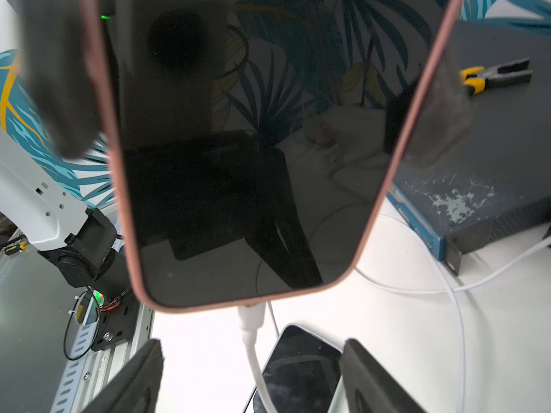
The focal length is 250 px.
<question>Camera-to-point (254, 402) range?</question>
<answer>253 mm</answer>
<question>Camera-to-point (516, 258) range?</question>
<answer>279 mm</answer>
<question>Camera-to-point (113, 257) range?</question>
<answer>371 mm</answer>
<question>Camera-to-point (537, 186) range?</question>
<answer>268 mm</answer>
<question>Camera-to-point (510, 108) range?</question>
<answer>340 mm</answer>
